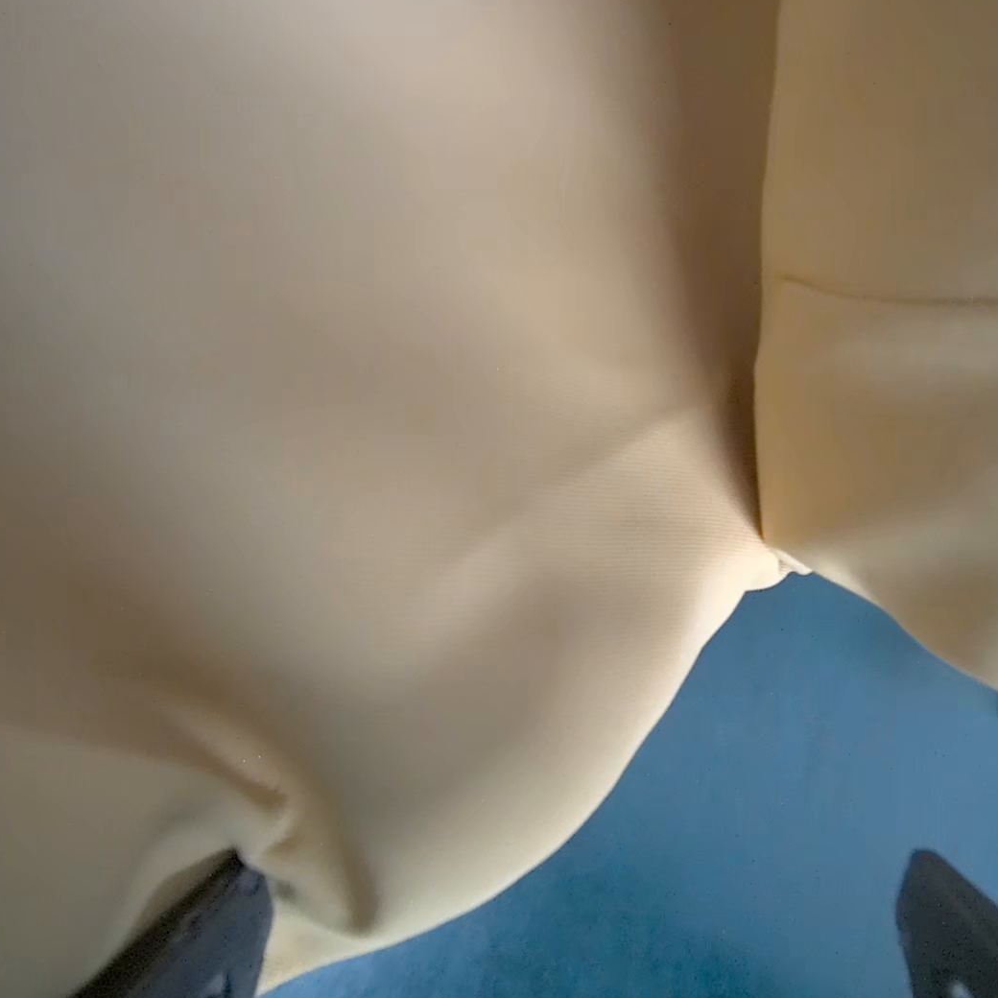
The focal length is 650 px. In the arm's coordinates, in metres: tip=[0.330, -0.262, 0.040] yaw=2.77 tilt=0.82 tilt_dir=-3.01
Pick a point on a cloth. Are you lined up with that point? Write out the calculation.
Cloth: pixel (240, 364)
Spot straight below the gripper: (436, 808)
Gap right in the picture ≈ -0.032 m
Gap up in the picture ≈ 0.072 m
Picture right, in the arm's axes = (cos(yaw), sin(yaw)) = (cos(2.77), sin(2.77)) = (-0.932, 0.363)
Picture up, in the arm's axes = (-sin(yaw), cos(yaw)) = (-0.363, -0.932)
Move = gap right * picture right + gap up * picture up = -0.032 * (-0.932, 0.363) + 0.072 * (-0.363, -0.932) = (0.004, -0.079) m
New position = tip + move = (0.330, -0.262) + (0.004, -0.079) = (0.334, -0.341) m
Length of the move = sqrt(0.004^2 + (-0.079)^2) = 0.079 m
Lined up (within 0.02 m)? 0.079 >= 0.02, so no
